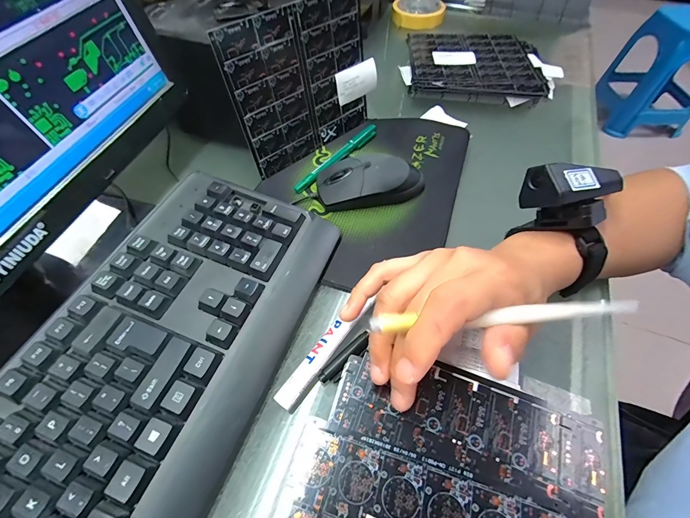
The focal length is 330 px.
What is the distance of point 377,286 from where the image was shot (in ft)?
0.706

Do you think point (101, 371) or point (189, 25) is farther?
point (189, 25)

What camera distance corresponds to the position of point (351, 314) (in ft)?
0.688

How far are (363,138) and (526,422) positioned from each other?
1.080ft

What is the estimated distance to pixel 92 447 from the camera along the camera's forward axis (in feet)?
0.637

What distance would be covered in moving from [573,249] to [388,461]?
18.8 centimetres

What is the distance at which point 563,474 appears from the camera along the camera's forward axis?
17.7 cm

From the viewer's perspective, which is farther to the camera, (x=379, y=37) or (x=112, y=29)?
(x=379, y=37)

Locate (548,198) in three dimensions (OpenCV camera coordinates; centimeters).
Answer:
(14.0, -4.2, 22.4)

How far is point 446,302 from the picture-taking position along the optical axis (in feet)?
0.493

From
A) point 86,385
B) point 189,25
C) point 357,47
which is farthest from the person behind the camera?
point 357,47

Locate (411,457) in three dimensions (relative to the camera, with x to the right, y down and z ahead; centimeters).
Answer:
(3.7, 11.1, 18.2)

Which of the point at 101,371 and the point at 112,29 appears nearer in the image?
the point at 101,371

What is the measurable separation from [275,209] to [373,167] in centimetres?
10.6

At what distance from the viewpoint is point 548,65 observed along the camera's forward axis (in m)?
0.453

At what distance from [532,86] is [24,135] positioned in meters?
0.524

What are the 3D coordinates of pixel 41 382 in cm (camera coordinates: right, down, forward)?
(-19.4, 7.9, 20.9)

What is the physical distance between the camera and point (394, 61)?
1.999ft

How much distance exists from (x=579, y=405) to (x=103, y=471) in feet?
1.022

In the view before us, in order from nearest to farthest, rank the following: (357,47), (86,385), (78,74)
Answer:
(86,385) → (78,74) → (357,47)

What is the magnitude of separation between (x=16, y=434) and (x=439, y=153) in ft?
1.384

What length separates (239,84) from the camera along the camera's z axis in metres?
0.295

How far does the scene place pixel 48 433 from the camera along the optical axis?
7.65 inches
